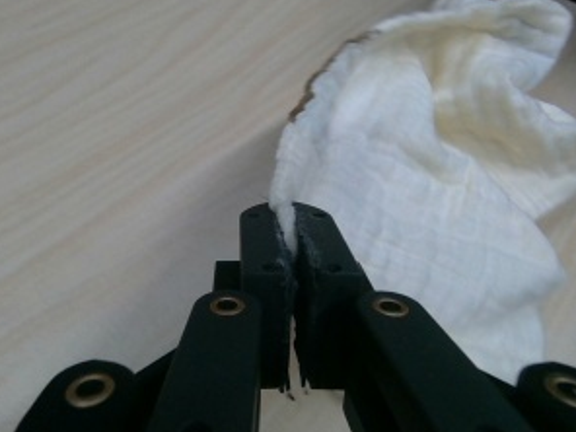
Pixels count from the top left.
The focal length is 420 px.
Say which is nearer to the lens: the point at (466,390) or the cloth seen at (434,154).
1) the cloth seen at (434,154) 2) the point at (466,390)
2
How far does the point at (156,380) lie from the point of view of this shot?
1) 0.063 m 2) 0.093 m 3) 0.200 m 4) 0.136 m
1
Which is nearer to us in this shot, the point at (39,26) or the point at (378,351)?
1) the point at (39,26) 2) the point at (378,351)
2
Tell me the distance from the viewpoint to the point at (57,343).
1) 0.143 m 2) 0.082 m 3) 0.047 m
1
Please report the distance between the lens and the point at (71,41).
1) 0.065 m 2) 0.428 m 3) 0.122 m 4) 0.229 m
4
